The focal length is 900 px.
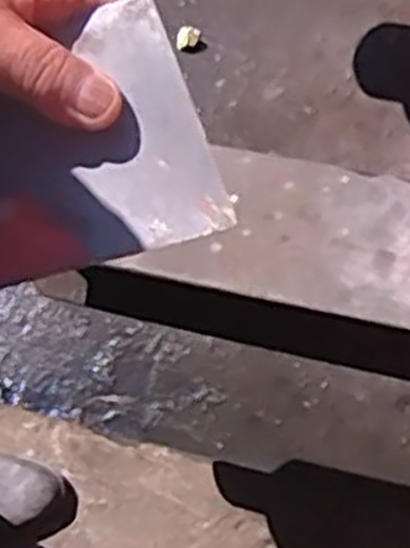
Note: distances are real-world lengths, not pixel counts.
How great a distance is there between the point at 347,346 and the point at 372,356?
0.083 ft

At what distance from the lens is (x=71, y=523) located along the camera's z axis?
42.50 inches

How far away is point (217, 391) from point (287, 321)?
18.36 inches

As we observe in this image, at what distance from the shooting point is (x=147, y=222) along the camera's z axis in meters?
0.332

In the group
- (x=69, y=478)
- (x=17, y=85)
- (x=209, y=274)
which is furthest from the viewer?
(x=69, y=478)

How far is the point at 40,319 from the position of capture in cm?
127.9

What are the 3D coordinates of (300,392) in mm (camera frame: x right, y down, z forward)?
(128, 159, 1209)

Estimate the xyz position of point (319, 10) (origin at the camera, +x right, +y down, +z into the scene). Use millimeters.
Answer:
(171, -395, 1400)

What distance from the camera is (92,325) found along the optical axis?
1.271m

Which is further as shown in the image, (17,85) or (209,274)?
(209,274)

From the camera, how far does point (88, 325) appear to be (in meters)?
1.272

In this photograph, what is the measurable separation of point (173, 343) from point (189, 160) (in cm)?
93.3

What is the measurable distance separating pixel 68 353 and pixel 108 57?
3.142 ft

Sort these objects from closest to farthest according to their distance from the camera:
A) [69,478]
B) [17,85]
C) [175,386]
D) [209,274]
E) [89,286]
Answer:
1. [17,85]
2. [209,274]
3. [89,286]
4. [69,478]
5. [175,386]

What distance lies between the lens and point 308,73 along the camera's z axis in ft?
4.472

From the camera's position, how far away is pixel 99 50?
13.04 inches

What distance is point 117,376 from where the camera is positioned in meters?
1.240

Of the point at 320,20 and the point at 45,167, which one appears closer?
the point at 45,167

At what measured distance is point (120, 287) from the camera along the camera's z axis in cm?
83.7

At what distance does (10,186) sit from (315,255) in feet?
1.392

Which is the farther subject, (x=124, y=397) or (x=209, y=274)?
(x=124, y=397)

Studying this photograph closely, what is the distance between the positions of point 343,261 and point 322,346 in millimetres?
97

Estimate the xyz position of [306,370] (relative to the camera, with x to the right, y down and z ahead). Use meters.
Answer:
(0.138, 0.131, 1.225)
